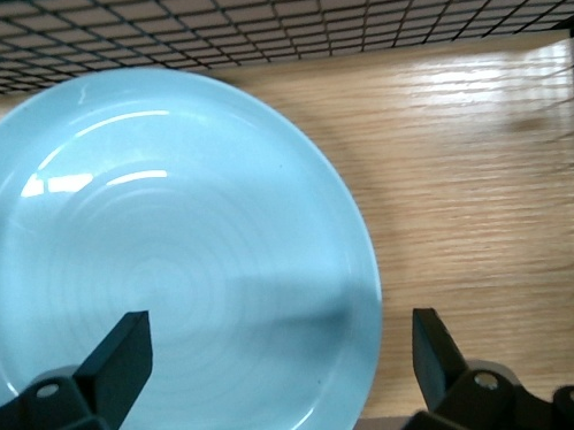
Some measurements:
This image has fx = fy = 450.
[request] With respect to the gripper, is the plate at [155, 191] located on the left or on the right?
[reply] left
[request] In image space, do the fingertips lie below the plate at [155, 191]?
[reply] yes
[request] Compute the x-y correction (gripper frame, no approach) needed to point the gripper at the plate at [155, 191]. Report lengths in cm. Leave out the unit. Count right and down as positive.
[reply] [-5.4, -4.2]
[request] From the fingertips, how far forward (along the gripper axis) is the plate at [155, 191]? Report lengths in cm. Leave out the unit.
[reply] 2.7
